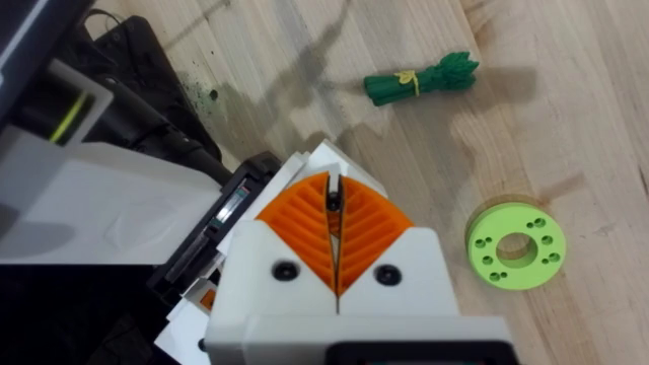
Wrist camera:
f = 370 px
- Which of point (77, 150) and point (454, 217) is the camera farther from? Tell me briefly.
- Looks like point (454, 217).
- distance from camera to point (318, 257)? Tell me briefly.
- About 0.13m.
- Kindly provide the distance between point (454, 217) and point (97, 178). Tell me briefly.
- It's about 0.33m.
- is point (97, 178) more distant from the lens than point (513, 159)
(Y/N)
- N
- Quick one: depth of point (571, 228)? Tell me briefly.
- 0.37m.
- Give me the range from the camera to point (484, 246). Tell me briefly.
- Close to 0.37m.
